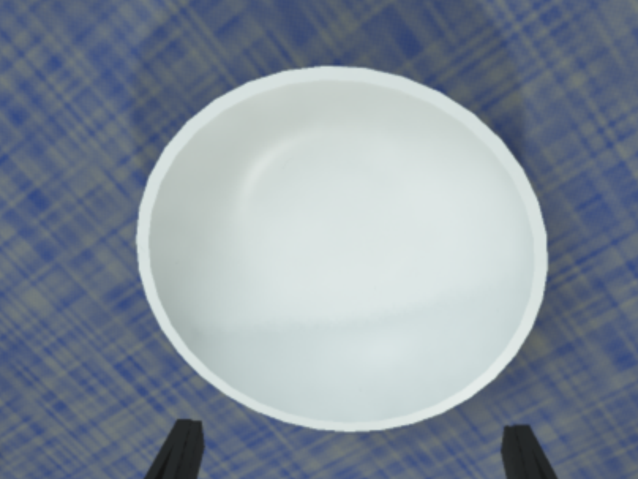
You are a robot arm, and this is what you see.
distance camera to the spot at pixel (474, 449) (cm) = 23.9
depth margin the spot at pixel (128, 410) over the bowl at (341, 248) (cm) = 4.1
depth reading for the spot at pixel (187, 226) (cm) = 19.8
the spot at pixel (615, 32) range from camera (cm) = 17.5
